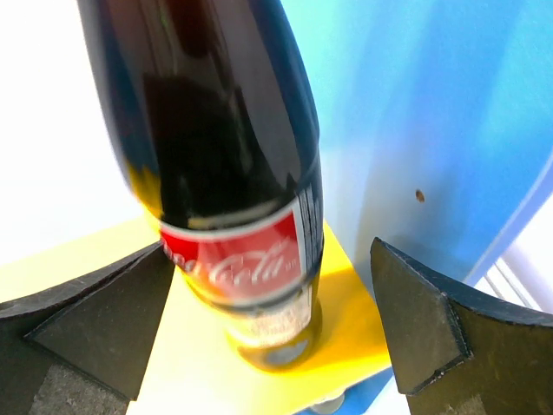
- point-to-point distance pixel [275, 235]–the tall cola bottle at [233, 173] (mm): 27
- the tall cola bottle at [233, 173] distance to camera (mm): 86
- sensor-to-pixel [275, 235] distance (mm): 104
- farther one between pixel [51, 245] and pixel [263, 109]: pixel [51, 245]
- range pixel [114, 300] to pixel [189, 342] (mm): 158
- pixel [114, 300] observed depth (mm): 98
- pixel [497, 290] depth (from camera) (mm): 531
